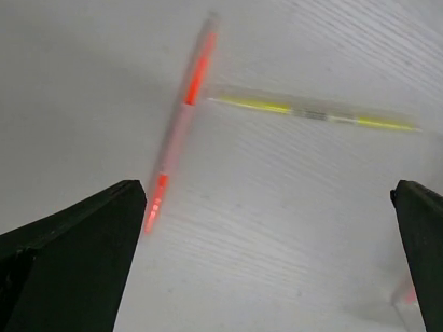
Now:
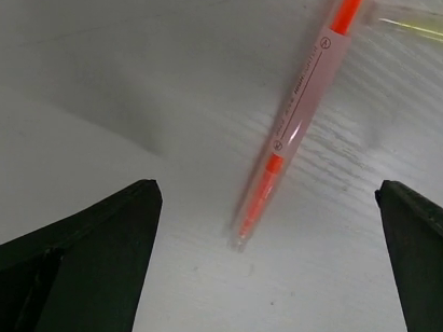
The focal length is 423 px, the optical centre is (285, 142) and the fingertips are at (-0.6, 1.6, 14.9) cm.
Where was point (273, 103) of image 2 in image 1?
[157, 144]
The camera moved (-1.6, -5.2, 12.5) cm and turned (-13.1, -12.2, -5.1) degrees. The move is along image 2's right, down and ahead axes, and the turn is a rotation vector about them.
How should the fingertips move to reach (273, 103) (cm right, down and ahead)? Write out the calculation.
Same point in image 1: (157, 144)
Lens distortion: small
With the camera's turn undone = (157, 144) rotated by (13.1, 12.2, 5.1) degrees = (253, 40)
Shift in y = 40 − 103 = -63 px
Pixels from centre = 40 − 142 = -102 px
Depth = (focal length × move down − pixels from centre × move ahead) ÷ shift = (423 × (-5.2) − (-102) × 12.5) ÷ (-63) = (-2199.6 − (-1275)) ÷ (-63) = -924.6 ÷ (-63) = 14.7 cm
Right of the camera = (x − centre x) × depth ÷ focal length = (273 − 285) × 14.7 ÷ 423 = -0.4 cm
Down from the camera = (y − centre y) × depth ÷ focal length = (103 − 142) × 14.7 ÷ 423 = -1.4 cm
From the fingertips = (right, down, depth) − fingertips = (-0.4, -1.4, 14.7) − (-0.6, 1.6, 14.9) = (0.2, -3.0, -0.2) cm
Is that point where the fingertips would close? no
